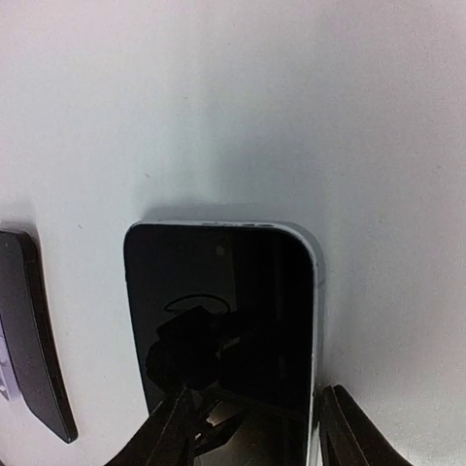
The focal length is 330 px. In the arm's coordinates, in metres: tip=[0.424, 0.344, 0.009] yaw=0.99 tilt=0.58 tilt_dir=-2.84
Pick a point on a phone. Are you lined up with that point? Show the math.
Phone: at (16, 261)
Going straight down, the gripper lands at: (261, 400)
Gap right in the picture ≈ -0.157 m
Gap up in the picture ≈ 0.031 m
Picture right, in the arm's axes = (cos(yaw), sin(yaw)) = (cos(0.99), sin(0.99)) = (0.549, 0.836)
Picture up, in the arm's axes = (-sin(yaw), cos(yaw)) = (-0.836, 0.549)
Move = gap right * picture right + gap up * picture up = -0.157 * (0.549, 0.836) + 0.031 * (-0.836, 0.549) = (-0.112, -0.114) m
New position = tip + move = (0.424, 0.344) + (-0.112, -0.114) = (0.312, 0.230) m
Length of the move = sqrt((-0.112)^2 + (-0.114)^2) = 0.160 m
Lined up (within 0.02 m)? 0.160 >= 0.02, so no
